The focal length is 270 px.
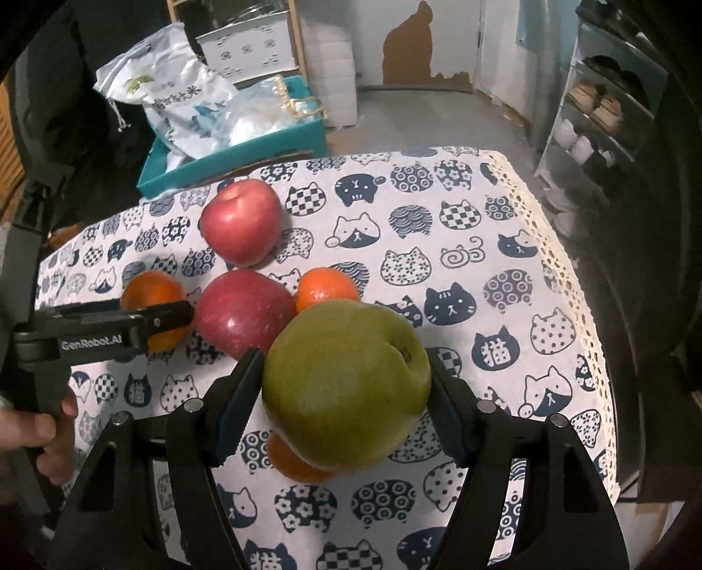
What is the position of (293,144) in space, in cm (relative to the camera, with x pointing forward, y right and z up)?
(39.3, -7.4, 22.5)

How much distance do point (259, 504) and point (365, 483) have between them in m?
0.074

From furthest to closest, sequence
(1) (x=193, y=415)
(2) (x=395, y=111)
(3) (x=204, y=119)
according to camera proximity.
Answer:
(2) (x=395, y=111) > (3) (x=204, y=119) > (1) (x=193, y=415)

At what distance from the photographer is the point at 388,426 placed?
0.076m

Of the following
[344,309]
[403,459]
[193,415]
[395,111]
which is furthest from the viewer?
[395,111]

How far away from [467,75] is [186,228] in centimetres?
171.4

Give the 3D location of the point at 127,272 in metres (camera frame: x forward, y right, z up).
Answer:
(0.246, -0.248, 0.014)

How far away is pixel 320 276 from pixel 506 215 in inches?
7.17

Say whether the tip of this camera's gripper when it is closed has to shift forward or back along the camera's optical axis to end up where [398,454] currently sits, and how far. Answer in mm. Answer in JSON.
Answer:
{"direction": "forward", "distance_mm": 20}

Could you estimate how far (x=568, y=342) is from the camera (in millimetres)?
149

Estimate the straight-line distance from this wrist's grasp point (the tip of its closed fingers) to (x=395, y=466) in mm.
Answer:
92

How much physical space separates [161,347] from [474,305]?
246 mm

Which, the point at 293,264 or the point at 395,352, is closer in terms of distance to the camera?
the point at 395,352

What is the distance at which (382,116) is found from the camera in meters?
1.033

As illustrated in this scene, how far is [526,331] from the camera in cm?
16.6

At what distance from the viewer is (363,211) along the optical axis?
0.246m

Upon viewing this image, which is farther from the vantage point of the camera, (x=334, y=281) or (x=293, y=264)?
(x=293, y=264)

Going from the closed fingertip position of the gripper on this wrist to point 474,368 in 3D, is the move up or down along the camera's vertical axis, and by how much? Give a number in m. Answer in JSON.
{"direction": "down", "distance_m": 0.023}

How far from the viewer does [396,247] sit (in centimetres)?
22.9

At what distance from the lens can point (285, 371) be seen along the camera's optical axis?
86 mm

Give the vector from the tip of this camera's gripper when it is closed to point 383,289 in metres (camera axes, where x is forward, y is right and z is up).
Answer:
(0.084, 0.034, 0.032)

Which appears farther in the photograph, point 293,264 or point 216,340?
point 293,264

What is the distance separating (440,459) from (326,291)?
0.453 ft

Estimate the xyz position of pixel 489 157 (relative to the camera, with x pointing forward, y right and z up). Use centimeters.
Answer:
(24.1, 16.5, 13.9)

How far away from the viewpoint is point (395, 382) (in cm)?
7.7

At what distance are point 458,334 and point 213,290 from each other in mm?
172

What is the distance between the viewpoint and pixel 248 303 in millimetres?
154
